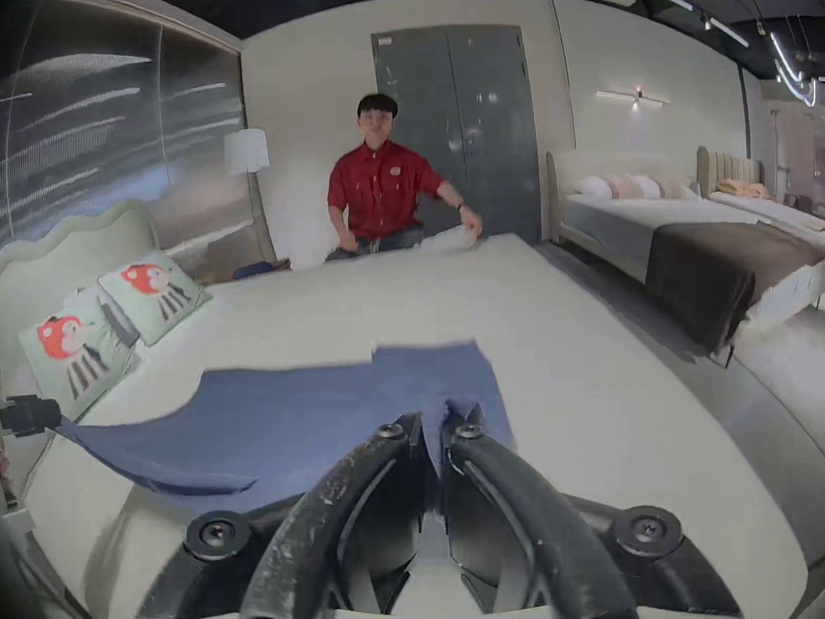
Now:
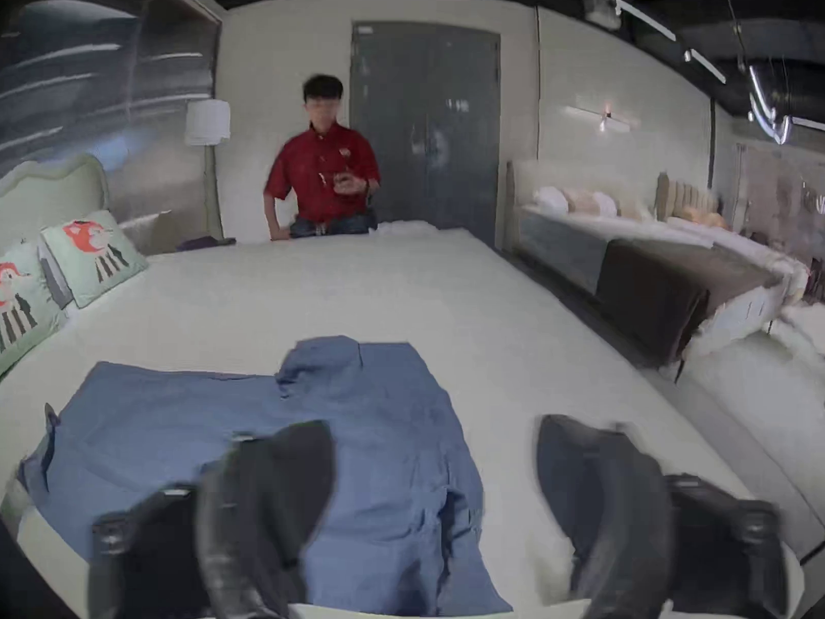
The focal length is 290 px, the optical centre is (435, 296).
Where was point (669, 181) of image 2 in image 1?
[709, 154]
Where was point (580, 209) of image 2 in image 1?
[624, 194]
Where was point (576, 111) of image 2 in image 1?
[607, 95]
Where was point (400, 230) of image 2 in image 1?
[444, 244]
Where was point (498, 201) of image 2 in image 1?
[541, 194]
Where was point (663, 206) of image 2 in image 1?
[705, 181]
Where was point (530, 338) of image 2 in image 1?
[582, 352]
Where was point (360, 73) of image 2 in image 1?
[387, 83]
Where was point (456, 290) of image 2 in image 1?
[511, 306]
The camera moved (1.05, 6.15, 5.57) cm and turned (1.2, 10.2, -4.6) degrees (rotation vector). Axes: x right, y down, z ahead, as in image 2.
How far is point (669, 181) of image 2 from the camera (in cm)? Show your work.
Same point in image 1: (709, 154)
Lens distortion: too large to triangulate
Depth by eye ≈ 286.5 cm
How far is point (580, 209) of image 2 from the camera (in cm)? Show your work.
Same point in image 1: (624, 194)
Lens distortion: too large to triangulate
Depth by eye ≈ 233.0 cm
